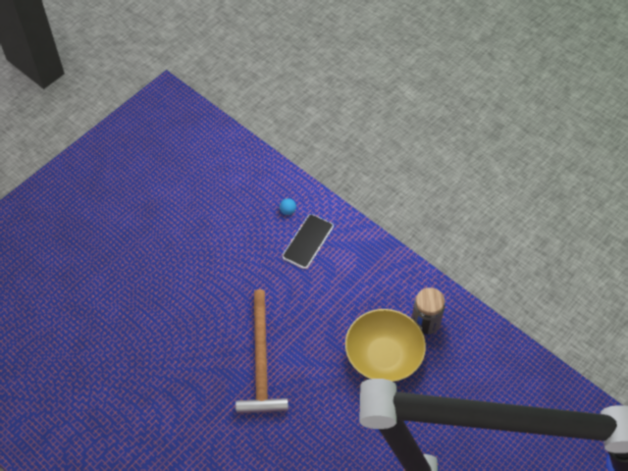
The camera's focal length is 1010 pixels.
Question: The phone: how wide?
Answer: roughly 0.07 m

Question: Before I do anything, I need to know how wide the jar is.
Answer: Around 0.07 m, I'd say.

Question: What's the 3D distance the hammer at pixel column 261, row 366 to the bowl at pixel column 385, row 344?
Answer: Around 0.28 m, point to point.

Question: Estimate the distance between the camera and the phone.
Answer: Roughly 2.38 m.

